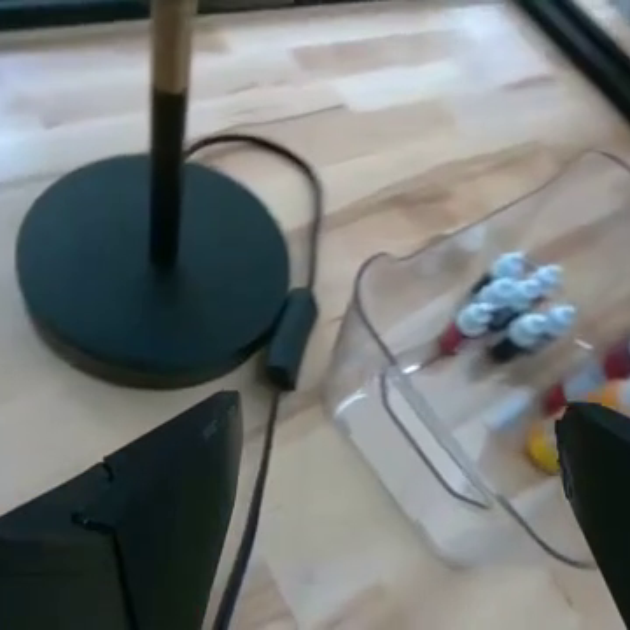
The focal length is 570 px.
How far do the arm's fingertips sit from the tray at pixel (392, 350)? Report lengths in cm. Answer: 27.0 centimeters
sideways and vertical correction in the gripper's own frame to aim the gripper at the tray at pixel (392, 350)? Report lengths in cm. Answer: 1.4 centimeters to the right and 9.3 centimeters down
